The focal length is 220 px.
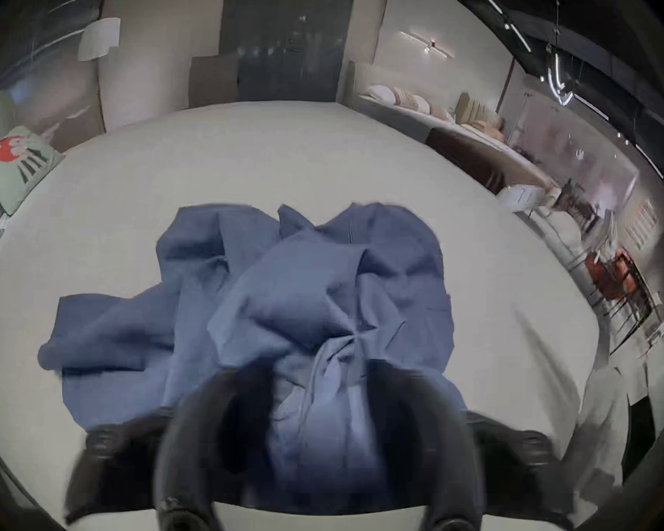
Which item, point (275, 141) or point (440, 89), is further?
point (440, 89)

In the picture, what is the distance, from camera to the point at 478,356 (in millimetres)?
173

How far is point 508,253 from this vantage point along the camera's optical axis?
1.043 feet

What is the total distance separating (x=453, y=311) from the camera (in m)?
0.204

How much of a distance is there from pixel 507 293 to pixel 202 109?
116.1cm

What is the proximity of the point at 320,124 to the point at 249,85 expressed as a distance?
2139 mm

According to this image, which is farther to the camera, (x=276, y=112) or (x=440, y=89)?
(x=440, y=89)

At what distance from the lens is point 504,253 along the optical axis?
0.314m

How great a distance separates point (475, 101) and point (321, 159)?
4.804 metres

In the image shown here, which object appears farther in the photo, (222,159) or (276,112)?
(276,112)

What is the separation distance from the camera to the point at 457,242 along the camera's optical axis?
11.60 inches

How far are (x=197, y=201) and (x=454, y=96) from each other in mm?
4520

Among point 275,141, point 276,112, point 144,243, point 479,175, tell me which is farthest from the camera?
point 479,175

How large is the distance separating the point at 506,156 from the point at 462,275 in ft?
7.667

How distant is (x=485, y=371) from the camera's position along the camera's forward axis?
163 millimetres

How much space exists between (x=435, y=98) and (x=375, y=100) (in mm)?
1351

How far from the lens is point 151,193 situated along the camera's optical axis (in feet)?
0.821

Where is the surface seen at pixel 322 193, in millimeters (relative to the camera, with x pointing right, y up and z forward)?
(-14, 103, 306)

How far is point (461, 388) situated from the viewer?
149 millimetres

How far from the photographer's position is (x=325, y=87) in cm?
219.1

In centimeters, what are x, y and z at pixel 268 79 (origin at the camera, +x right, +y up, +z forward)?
(-68.5, 208.8, 184.1)

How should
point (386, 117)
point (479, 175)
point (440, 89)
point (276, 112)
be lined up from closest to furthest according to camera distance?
point (276, 112) → point (479, 175) → point (386, 117) → point (440, 89)

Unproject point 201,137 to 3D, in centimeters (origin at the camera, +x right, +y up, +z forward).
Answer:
(-31.7, 31.7, 42.4)
